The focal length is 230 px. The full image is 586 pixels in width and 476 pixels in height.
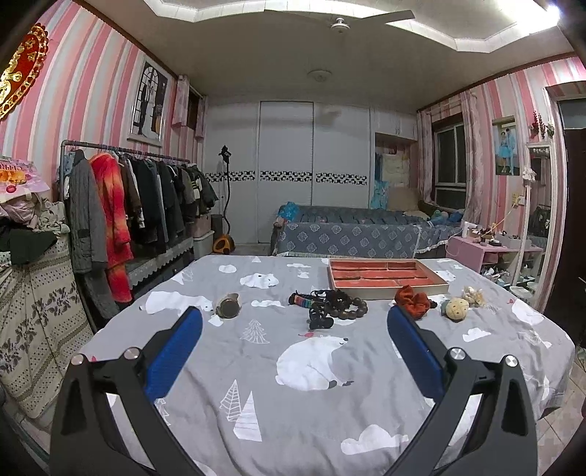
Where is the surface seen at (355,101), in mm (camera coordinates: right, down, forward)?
(1103, -2483, 3377)

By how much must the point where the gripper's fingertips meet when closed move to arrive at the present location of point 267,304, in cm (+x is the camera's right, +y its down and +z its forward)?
(-6.1, 11.5, 37.9)

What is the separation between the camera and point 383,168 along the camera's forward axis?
3767mm

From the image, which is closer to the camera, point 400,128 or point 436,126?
point 436,126

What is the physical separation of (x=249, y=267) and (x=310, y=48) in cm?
264.7

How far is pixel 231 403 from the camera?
0.228m

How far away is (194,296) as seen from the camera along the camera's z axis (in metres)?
0.516

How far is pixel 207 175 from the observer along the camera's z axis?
3684mm

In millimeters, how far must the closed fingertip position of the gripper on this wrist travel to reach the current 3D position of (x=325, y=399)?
213

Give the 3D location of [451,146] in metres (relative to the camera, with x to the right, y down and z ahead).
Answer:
(2.552, -1.520, 2.748)

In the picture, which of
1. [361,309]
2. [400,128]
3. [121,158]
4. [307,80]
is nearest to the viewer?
[361,309]

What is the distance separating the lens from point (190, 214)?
7.584 feet

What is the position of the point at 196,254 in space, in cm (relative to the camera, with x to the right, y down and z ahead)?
(-134.1, 19.8, 291.9)

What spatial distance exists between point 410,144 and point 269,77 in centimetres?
284.3

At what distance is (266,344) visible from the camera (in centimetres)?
36.2

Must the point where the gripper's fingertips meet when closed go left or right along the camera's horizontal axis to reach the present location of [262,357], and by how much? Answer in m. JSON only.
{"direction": "left", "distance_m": 0.049}

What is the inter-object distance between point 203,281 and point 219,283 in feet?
0.165

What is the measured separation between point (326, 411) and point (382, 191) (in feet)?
13.158

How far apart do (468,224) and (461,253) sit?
0.388 m

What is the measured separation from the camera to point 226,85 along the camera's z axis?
9.454ft

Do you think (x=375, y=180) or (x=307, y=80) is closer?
(x=307, y=80)

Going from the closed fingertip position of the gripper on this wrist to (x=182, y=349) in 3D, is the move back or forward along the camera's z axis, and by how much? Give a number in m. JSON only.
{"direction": "back", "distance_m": 0.048}

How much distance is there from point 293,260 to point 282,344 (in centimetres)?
47.0

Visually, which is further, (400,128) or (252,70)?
(400,128)

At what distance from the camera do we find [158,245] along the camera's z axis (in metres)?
1.726

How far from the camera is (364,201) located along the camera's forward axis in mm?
3811

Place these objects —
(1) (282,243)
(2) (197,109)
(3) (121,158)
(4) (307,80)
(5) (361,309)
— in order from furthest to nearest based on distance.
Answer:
(2) (197,109) → (4) (307,80) → (1) (282,243) → (3) (121,158) → (5) (361,309)
